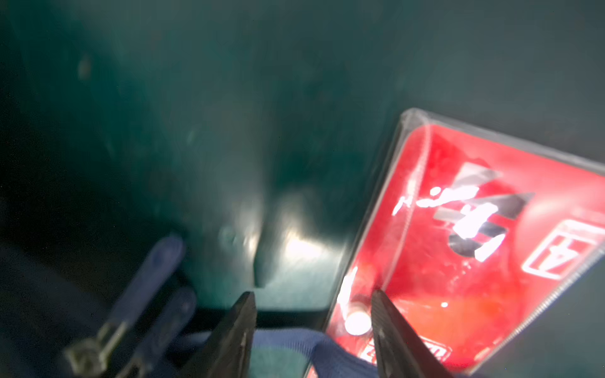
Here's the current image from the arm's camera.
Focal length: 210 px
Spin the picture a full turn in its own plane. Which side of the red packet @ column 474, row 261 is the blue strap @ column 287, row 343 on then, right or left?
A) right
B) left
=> B
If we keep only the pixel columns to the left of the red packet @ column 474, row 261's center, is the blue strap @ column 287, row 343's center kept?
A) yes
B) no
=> A
